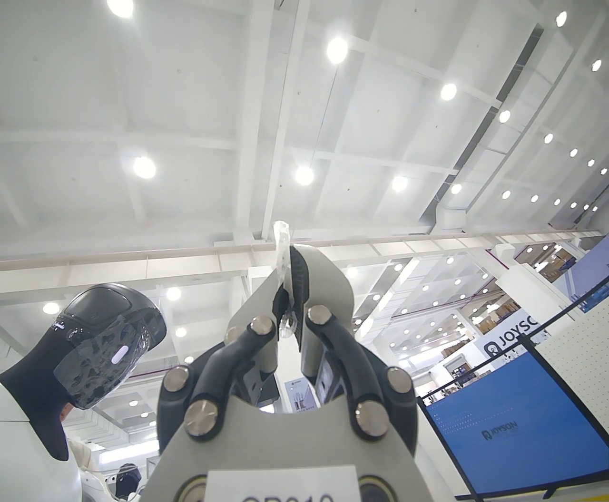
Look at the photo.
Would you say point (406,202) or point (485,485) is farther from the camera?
point (406,202)
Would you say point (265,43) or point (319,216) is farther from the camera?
point (319,216)
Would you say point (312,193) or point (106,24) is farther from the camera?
point (312,193)
